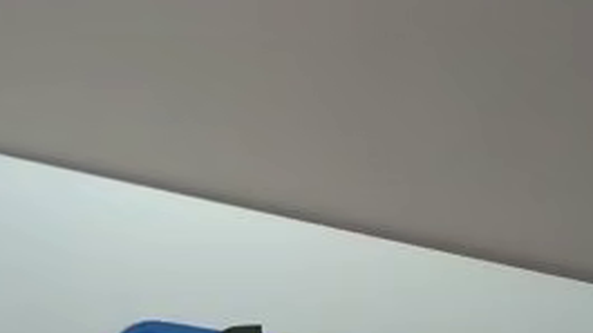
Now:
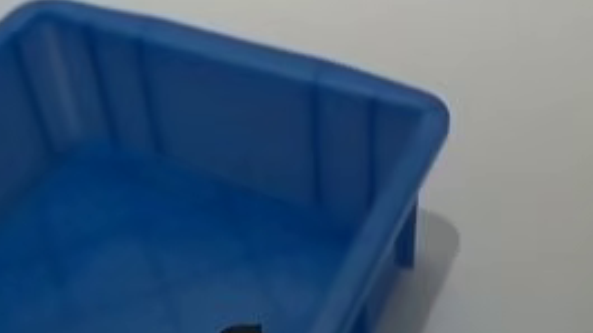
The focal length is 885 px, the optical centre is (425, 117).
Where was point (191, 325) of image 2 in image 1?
out of view
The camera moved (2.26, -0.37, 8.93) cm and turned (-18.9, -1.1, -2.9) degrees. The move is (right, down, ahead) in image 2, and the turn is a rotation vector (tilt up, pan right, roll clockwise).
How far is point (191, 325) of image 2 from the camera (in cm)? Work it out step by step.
Same point in image 1: out of view, so can't triangulate
Estimated depth ~ 31.9 cm
